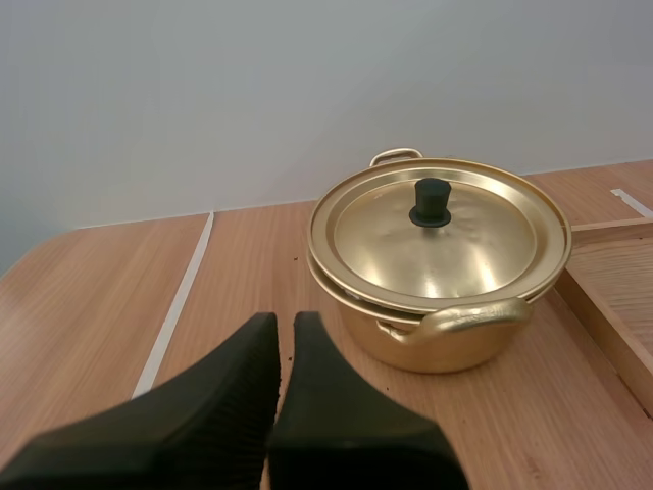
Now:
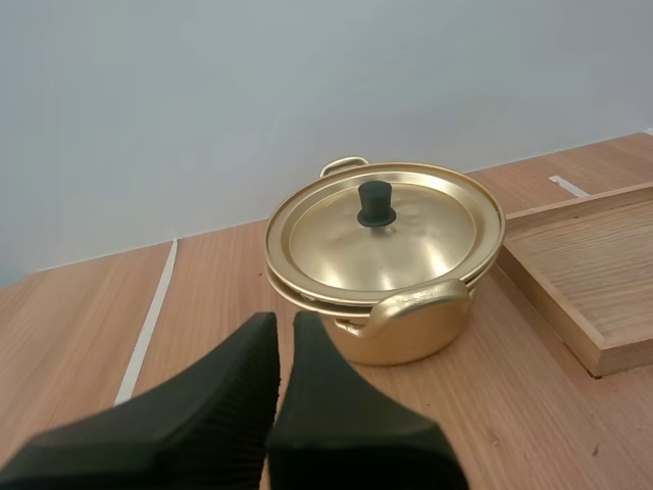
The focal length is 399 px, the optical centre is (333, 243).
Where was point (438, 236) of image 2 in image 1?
[494, 245]
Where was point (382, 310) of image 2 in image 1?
[436, 322]
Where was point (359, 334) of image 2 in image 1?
[403, 340]
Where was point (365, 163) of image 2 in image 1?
[419, 156]
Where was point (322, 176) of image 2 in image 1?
[374, 164]
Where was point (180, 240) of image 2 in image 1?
[216, 213]
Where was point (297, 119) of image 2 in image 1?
[349, 102]
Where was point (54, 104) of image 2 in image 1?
[107, 64]
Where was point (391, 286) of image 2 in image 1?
[441, 294]
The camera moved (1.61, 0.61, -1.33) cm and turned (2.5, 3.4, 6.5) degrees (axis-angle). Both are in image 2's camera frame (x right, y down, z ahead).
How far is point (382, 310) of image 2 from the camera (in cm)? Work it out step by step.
Match in image 1: (436, 322)
Lens distortion: small
Without the rotation = (436, 322) rotated by (-2.5, -3.4, -6.5) degrees = (421, 328)
Shift in x = 421 - 382 = 39 px
Pixels from centre = 421 - 333 = 88 px
Depth = (focal length × move right - pixels from centre × move ahead) / shift = (399 × 1.61 - 88 × (-1.33)) / 39 = (642.39 - (-117.04)) / 39 = 759.43 / 39 = 19.5 cm
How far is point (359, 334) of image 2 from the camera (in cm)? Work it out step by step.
Match in image 1: (403, 340)
Lens distortion: small
Without the rotation = (403, 340) rotated by (-2.5, -3.4, -6.5) degrees = (391, 350)
Shift in x = 391 - 359 = 32 px
Pixels from centre = 391 - 333 = 58 px
Depth = (focal length × move right - pixels from centre × move ahead) / shift = (399 × 1.61 - 58 × (-1.33)) / 32 = (642.39 - (-77.14)) / 32 = 719.53 / 32 = 22.5 cm
